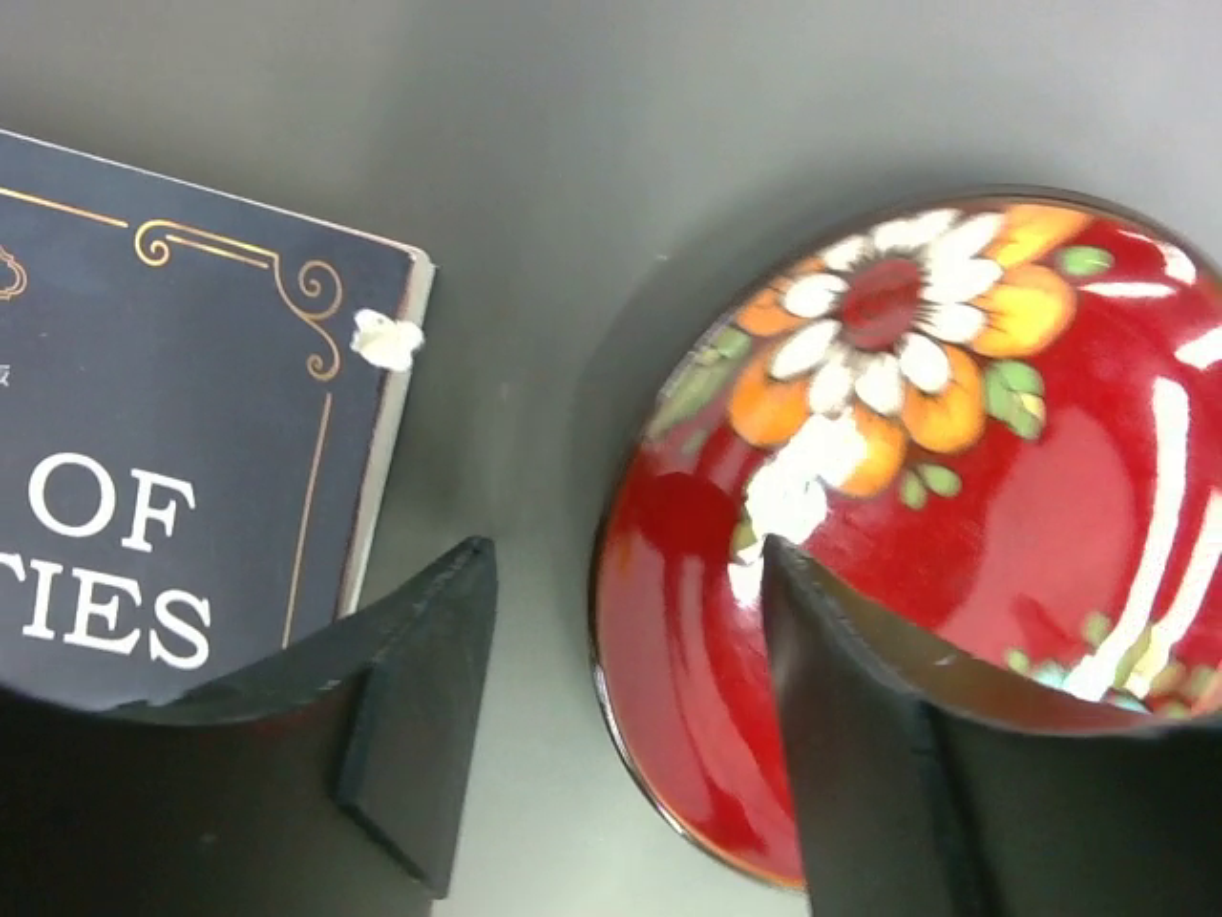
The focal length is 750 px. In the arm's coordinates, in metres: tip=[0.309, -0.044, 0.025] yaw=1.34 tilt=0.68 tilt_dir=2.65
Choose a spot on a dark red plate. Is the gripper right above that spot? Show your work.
Dark red plate: at (965, 400)
Where the gripper would land: (624, 553)
Offset right in the picture ≈ 0.073 m
Offset up in the picture ≈ 0.029 m
Picture right, in the arm's axes = (cos(yaw), sin(yaw)) = (cos(1.34), sin(1.34)) = (0.229, 0.973)
Picture up, in the arm's axes = (-sin(yaw), cos(yaw)) = (-0.973, 0.229)
Move = offset right * picture right + offset up * picture up = 0.073 * (0.229, 0.973) + 0.029 * (-0.973, 0.229) = (-0.011, 0.078) m
Goal = tip + move = (0.309, -0.044) + (-0.011, 0.078) = (0.298, 0.034) m
Length of the move = sqrt((-0.011)^2 + 0.078^2) = 0.079 m
Lined up (within 0.02 m)? 0.079 >= 0.02, so no
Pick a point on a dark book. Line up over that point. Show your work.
Dark book: at (210, 344)
Where the gripper would land: (624, 553)
Offset right in the picture ≈ -0.066 m
Offset up in the picture ≈ 0.045 m
Picture right, in the arm's axes = (cos(yaw), sin(yaw)) = (cos(1.34), sin(1.34)) = (0.229, 0.973)
Picture up, in the arm's axes = (-sin(yaw), cos(yaw)) = (-0.973, 0.229)
Move = offset right * picture right + offset up * picture up = -0.066 * (0.229, 0.973) + 0.045 * (-0.973, 0.229) = (-0.059, -0.054) m
Goal = tip + move = (0.309, -0.044) + (-0.059, -0.054) = (0.250, -0.098) m
Length of the move = sqrt((-0.059)^2 + (-0.054)^2) = 0.080 m
Already lined up (within 0.02 m)? 0.080 >= 0.02, so no
